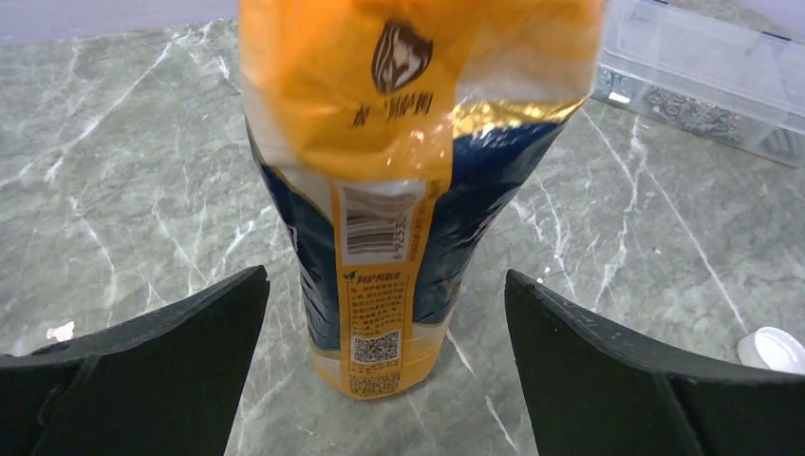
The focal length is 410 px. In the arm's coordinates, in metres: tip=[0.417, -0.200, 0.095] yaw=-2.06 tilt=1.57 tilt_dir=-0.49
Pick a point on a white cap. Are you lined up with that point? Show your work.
White cap: at (770, 349)
Where the gripper would land if it went straight down: (371, 362)
Gap right in the image ≈ 0.225 m
Gap up in the image ≈ 0.016 m
Image right, in the arm's axes = (cos(yaw), sin(yaw)) = (cos(-2.06), sin(-2.06)) = (-0.470, -0.883)
Image up, in the arm's axes = (-sin(yaw), cos(yaw)) = (0.883, -0.470)
Move = gap right * image right + gap up * image up = 0.225 * (-0.470, -0.883) + 0.016 * (0.883, -0.470) = (-0.092, -0.206) m
Goal = tip + move = (0.417, -0.200) + (-0.092, -0.206) = (0.325, -0.406) m
Length of the move = sqrt((-0.092)^2 + (-0.206)^2) = 0.226 m
Lined up (within 0.02 m)? 0.226 >= 0.02, so no
